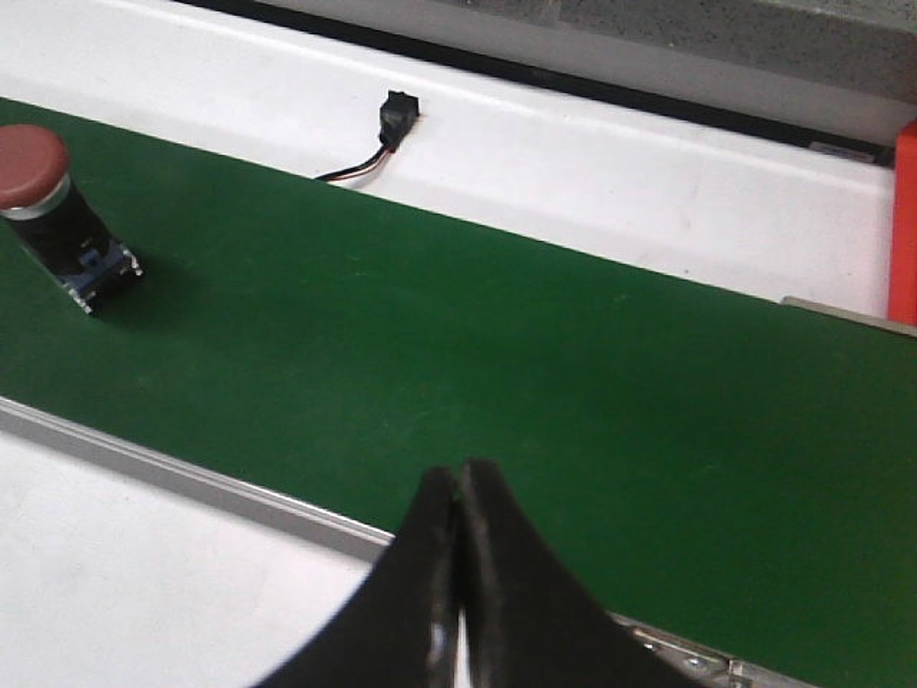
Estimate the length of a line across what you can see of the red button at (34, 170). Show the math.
Actual size: about 2.8 cm
Endpoints: (34, 126), (34, 204)
Apparent size = 204 - 126 = 78 px
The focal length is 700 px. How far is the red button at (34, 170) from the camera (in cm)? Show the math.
Depth = focal length * actual size / apparent size = 700 * 2.8 / 78 = 25.1 cm
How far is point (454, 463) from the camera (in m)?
0.275
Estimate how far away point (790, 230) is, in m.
0.410
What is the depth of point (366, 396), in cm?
29.0
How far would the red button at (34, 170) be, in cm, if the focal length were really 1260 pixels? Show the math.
Depth = focal length * actual size / apparent size = 1260 * 2.8 / 78 = 45.2 cm
